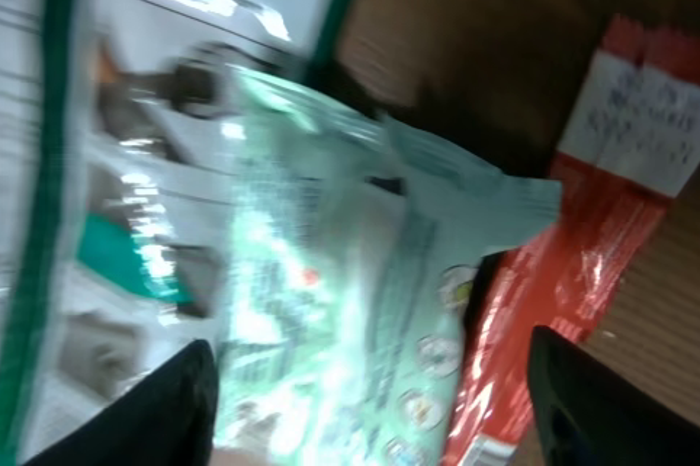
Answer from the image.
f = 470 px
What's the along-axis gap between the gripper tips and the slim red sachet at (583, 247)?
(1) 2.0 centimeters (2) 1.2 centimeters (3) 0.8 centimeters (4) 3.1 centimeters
4
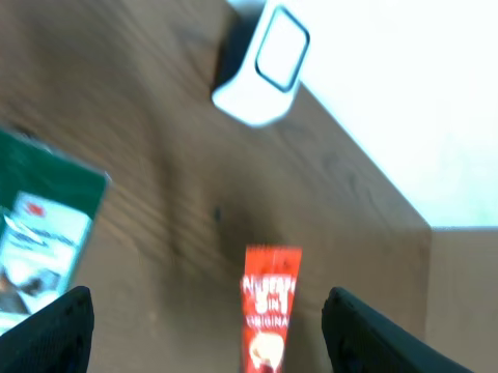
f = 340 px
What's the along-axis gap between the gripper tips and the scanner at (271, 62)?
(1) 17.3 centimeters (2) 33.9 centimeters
2
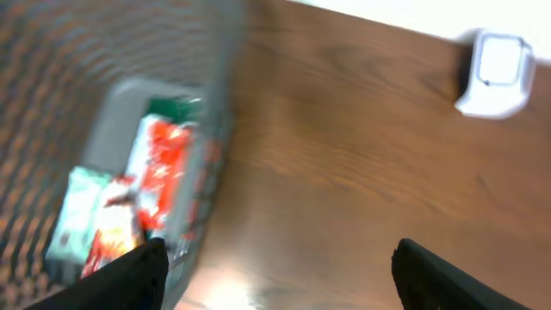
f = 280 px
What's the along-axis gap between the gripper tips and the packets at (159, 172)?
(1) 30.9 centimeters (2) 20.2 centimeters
1
